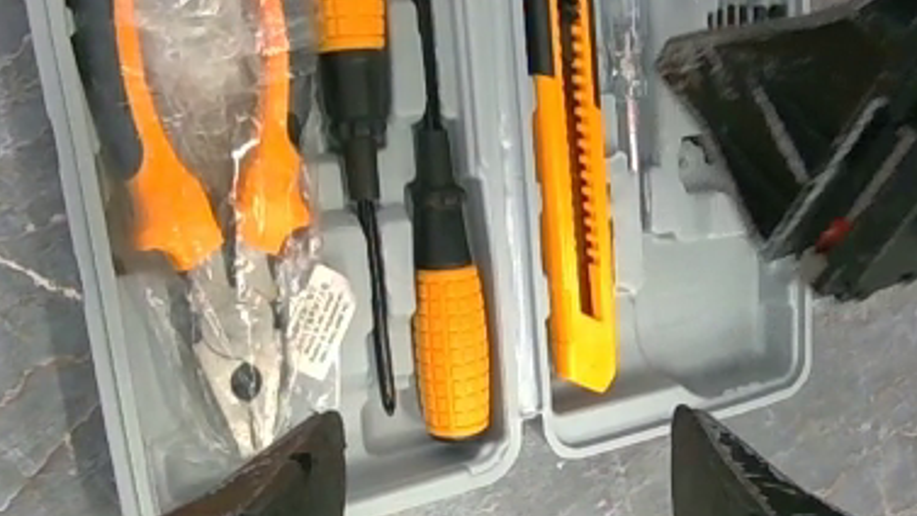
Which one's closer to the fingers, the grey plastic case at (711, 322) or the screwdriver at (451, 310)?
The screwdriver.

